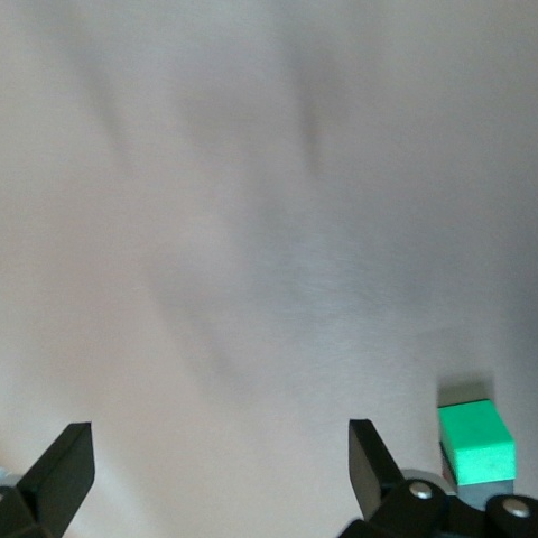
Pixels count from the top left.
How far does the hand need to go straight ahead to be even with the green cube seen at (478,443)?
8.9 cm

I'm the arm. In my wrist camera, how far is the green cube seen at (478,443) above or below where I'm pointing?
5.6 cm down

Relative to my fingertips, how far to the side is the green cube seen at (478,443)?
14.9 cm to the right

